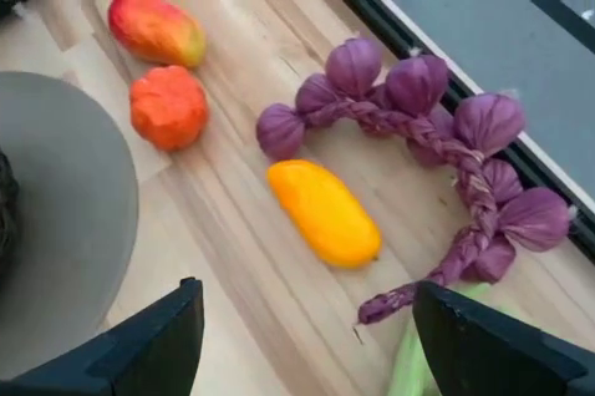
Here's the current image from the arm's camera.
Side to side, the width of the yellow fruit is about 2.1 inches.
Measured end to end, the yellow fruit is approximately 4.3 inches.
